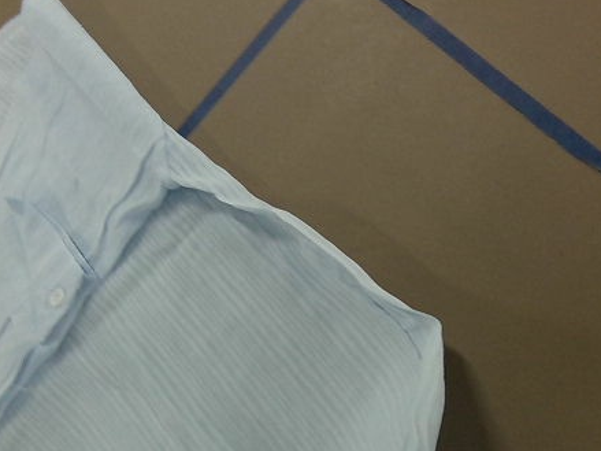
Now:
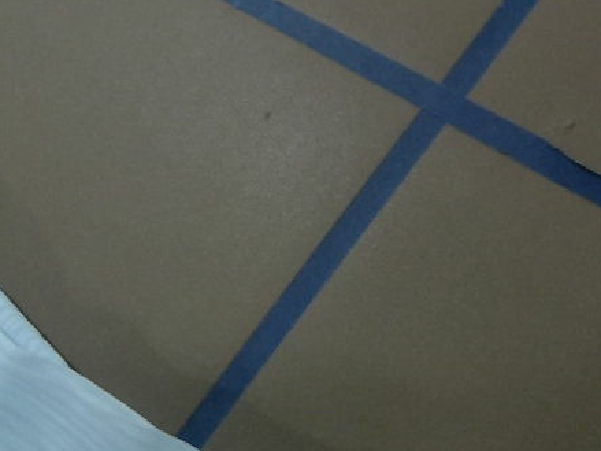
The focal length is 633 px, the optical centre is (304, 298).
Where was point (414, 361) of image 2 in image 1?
[300, 88]
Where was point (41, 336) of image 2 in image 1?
[123, 74]
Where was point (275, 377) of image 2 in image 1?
[236, 96]
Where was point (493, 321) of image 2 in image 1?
[339, 69]
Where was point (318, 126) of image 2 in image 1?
out of view
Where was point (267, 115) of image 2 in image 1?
out of view
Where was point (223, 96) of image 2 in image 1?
out of view
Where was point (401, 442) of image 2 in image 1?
[287, 125]
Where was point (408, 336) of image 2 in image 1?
[300, 76]
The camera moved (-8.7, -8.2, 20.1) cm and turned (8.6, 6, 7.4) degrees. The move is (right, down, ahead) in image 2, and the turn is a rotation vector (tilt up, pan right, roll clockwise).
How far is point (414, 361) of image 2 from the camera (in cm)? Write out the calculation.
In image 1: (300, 88)
Lens distortion: small
Without the rotation = (300, 88) rotated by (-8.6, -6, -7.4) degrees = (215, 194)
Disparity in x = 215 − 414 = -199 px
Pixels from centre = 215 − 304 = -89 px
Depth = (focal length × move right − pixels from centre × move ahead) / disparity = (633 × (-8.7) − (-89) × 20.1) / (-199) = (-5507.1 − (-1788.9)) / (-199) = -3718.2 / (-199) = 18.7 cm
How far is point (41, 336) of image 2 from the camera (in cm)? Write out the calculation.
In image 1: (123, 74)
Lens distortion: small
Without the rotation = (123, 74) rotated by (-8.6, -6, -7.4) degrees = (36, 199)
Disparity in y = 199 − 336 = -137 px
Pixels from centre = 199 − 298 = -99 px
Depth = (focal length × move down − pixels from centre × move ahead) / disparity = (633 × (-8.2) − (-99) × 20.1) / (-137) = (-5190.6 − (-1989.9)) / (-137) = -3200.7 / (-137) = 23.4 cm
